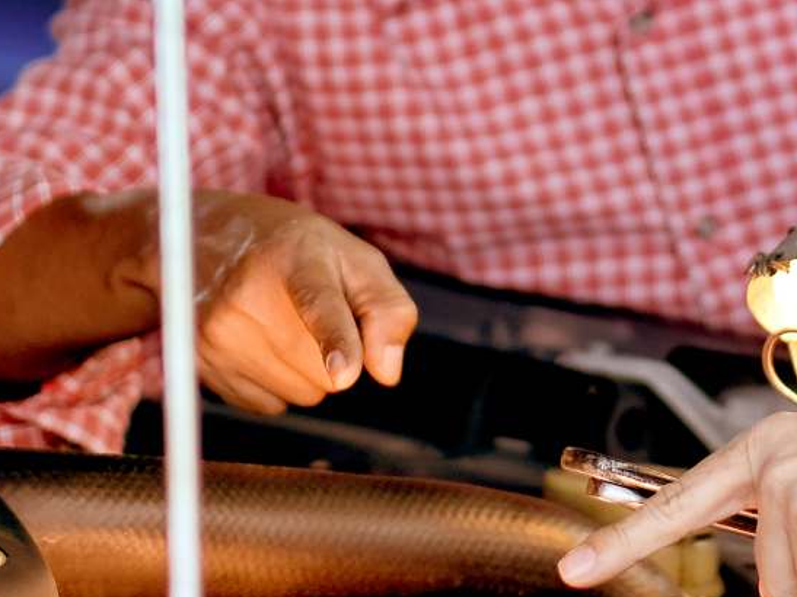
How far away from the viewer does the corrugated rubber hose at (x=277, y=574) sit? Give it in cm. 104.8
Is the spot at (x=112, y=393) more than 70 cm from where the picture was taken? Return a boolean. True
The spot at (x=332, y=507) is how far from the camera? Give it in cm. 106.5
